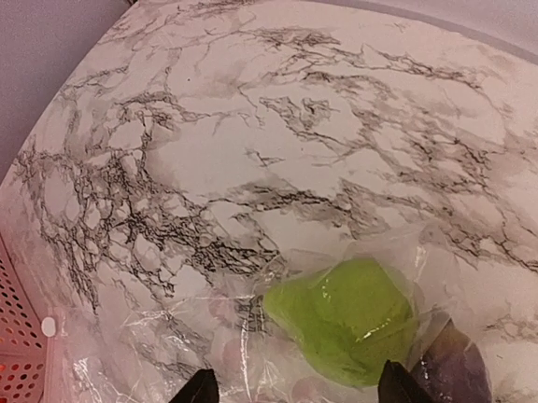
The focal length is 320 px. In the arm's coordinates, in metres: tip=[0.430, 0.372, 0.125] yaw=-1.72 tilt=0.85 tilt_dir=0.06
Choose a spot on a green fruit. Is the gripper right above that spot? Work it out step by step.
Green fruit: pixel (351, 322)
Going straight down, the gripper lands at: (324, 366)
Offset right in the image ≈ 0.014 m
Offset up in the image ≈ 0.021 m
Image right, in the arm's axes = (cos(yaw), sin(yaw)) = (cos(-1.72), sin(-1.72)) = (-0.149, -0.989)
Image up, in the arm's axes = (-sin(yaw), cos(yaw)) = (0.989, -0.149)
Move = offset right × image right + offset up × image up = 0.014 × (-0.149, -0.989) + 0.021 × (0.989, -0.149) = (0.019, -0.017) m
New position = tip + move = (0.430, 0.372) + (0.019, -0.017) = (0.449, 0.355) m
Length of the move = √(0.019² + (-0.017)²) = 0.025 m
Lined up (within 0.02 m)? 0.025 ≥ 0.02, so no
